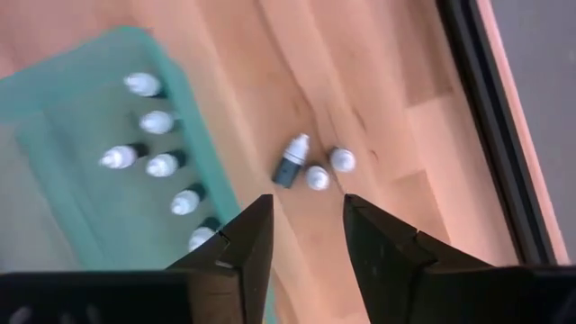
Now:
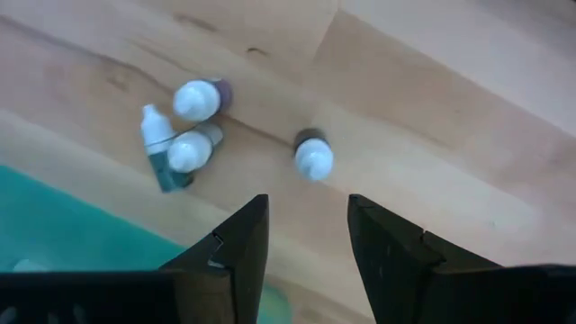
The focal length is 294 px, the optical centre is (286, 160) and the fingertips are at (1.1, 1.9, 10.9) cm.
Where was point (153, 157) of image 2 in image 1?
[285, 160]
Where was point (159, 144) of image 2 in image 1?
[295, 158]
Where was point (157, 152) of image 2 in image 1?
[290, 160]
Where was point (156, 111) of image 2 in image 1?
[306, 141]
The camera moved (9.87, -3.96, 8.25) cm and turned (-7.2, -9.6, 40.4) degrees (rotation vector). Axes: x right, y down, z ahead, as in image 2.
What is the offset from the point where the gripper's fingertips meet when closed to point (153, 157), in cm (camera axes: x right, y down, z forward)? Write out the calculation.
In image 1: (285, 160)
Lens distortion: small
Corrected for the turn = (285, 160) rotated by (7.2, 9.6, -40.4) degrees = (318, 109)
Parallax in x = 318 - 153 = 165 px
Pixels from centre = 318 - 286 = 32 px
Depth = (focal length · move right - pixels from centre · move ahead) / parallax = (294 · 9.87 - 32 · 8.25) / 165 = (2901.78 - 264) / 165 = 2637.78 / 165 = 16.0 cm
Right of the camera = (x - centre x) · depth / focal length = (153 - 286) · 16.0 / 294 = -7.2 cm
Down from the camera = (y - centre y) · depth / focal length = (157 - 160) · 16.0 / 294 = -0.2 cm
From the fingertips = (right, down, depth) - fingertips = (-7.2, -0.2, 16.0) - (1.1, 1.9, 10.9) = (-8.3, -2.1, 5.1) cm
Between the fingers? no
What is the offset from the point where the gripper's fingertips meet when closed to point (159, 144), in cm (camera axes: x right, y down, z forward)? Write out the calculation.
In image 1: (295, 158)
Lens distortion: small
Corrected for the turn = (295, 158) rotated by (7.2, 9.6, -40.4) degrees = (325, 101)
Parallax in x = 325 - 159 = 166 px
Pixels from centre = 325 - 286 = 39 px
Depth = (focal length · move right - pixels from centre · move ahead) / parallax = (294 · 9.87 - 39 · 8.25) / 166 = (2901.78 - 321.75) / 166 = 2580.03 / 166 = 15.5 cm
Right of the camera = (x - centre x) · depth / focal length = (159 - 286) · 15.5 / 294 = -6.7 cm
Down from the camera = (y - centre y) · depth / focal length = (144 - 160) · 15.5 / 294 = -0.8 cm
From the fingertips = (right, down, depth) - fingertips = (-6.7, -0.8, 15.5) - (1.1, 1.9, 10.9) = (-7.8, -2.7, 4.6) cm
Between the fingers? no
